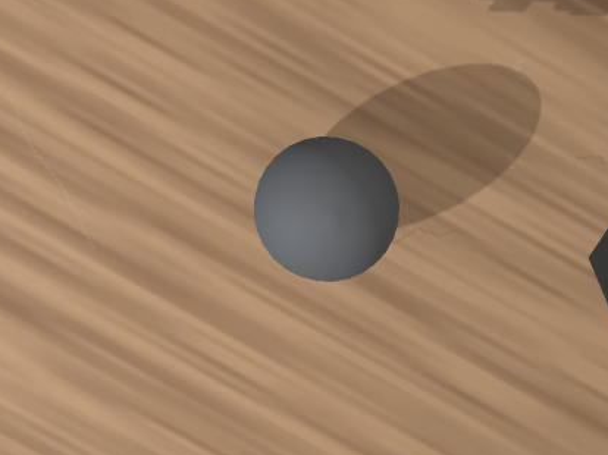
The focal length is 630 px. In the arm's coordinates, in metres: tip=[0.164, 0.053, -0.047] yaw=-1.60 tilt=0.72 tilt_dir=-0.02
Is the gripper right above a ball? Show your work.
Ball: at (326, 209)
Where the gripper would land if it went straight down: (276, 188)
Offset right in the picture ~ 0.010 m
Offset up in the picture ~ -0.003 m
Picture right, in the arm's axes = (cos(yaw), sin(yaw)) = (cos(-1.60), sin(-1.60)) = (-0.029, -1.000)
Picture up, in the arm's axes = (-sin(yaw), cos(yaw)) = (1.000, -0.029)
Move = offset right * picture right + offset up * picture up = 0.010 * (-0.029, -1.000) + (-0.003) * (1.000, -0.029) = (-0.003, -0.010) m
Target = tip + move = (0.164, 0.053) + (-0.003, -0.010) = (0.161, 0.043) m
Length of the move = sqrt((-0.003)**2 + (-0.010)**2) = 0.010 m
Lined up (within 0.02 m)? 0.010 < 0.02, so yes
